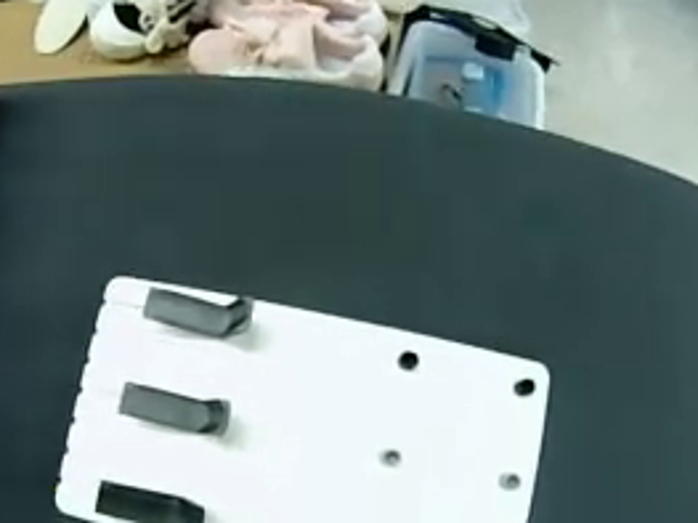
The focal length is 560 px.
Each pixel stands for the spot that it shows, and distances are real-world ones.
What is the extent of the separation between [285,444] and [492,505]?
5.40 inches

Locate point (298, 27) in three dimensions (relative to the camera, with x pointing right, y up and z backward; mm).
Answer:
(-49, 293, -655)

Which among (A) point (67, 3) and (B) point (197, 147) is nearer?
(B) point (197, 147)

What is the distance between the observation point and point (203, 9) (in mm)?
724

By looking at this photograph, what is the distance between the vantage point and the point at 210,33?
2.273 ft

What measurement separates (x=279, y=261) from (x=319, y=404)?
100 mm

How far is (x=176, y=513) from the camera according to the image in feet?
0.916

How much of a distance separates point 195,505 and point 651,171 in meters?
0.448

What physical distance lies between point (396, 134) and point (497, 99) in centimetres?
84.3

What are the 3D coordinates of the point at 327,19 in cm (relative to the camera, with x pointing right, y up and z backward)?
(-1.4, 33.4, -72.3)

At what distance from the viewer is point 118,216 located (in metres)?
0.376

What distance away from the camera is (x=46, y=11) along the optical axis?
0.737 metres

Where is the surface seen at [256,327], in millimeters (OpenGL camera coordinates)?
(-58, -41, -346)

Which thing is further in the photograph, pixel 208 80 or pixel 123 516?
pixel 208 80

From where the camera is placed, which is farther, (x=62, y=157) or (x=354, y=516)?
(x=62, y=157)

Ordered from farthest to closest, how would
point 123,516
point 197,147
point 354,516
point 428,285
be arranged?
point 197,147 > point 428,285 > point 354,516 > point 123,516

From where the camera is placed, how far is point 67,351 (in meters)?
0.336

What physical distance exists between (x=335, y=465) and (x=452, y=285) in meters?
0.144

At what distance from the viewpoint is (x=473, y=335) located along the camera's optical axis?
0.367 metres

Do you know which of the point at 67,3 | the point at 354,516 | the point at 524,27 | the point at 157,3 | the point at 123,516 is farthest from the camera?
the point at 524,27

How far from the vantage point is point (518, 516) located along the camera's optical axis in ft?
1.047

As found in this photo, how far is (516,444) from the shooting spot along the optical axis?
0.336m

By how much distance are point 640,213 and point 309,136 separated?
10.77 inches
